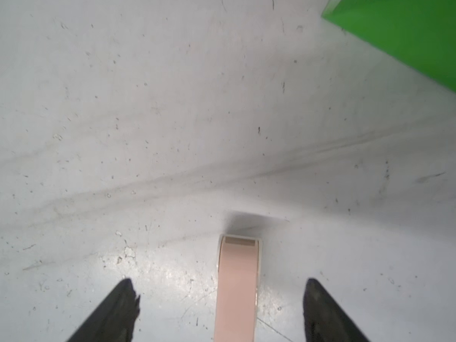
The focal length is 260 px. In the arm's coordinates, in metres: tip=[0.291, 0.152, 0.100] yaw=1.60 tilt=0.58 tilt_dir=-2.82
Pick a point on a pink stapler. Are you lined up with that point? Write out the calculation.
Pink stapler: pixel (237, 299)
Going straight down, the gripper lands at: (238, 249)
Offset right in the picture ≈ 0.000 m
Offset up in the picture ≈ -0.027 m
Picture right, in the arm's axes = (cos(yaw), sin(yaw)) = (cos(1.60), sin(1.60)) = (-0.029, 1.000)
Picture up, in the arm's axes = (-sin(yaw), cos(yaw)) = (-1.000, -0.029)
Move = offset right × picture right + offset up × picture up = 0.000 × (-0.029, 1.000) + (-0.027) × (-1.000, -0.029) = (0.027, 0.001) m
Target = tip + move = (0.291, 0.152) + (0.027, 0.001) = (0.318, 0.153) m
Length of the move = √(0.027² + 0.001²) = 0.027 m
Lined up (within 0.02 m)? 0.027 ≥ 0.02, so no
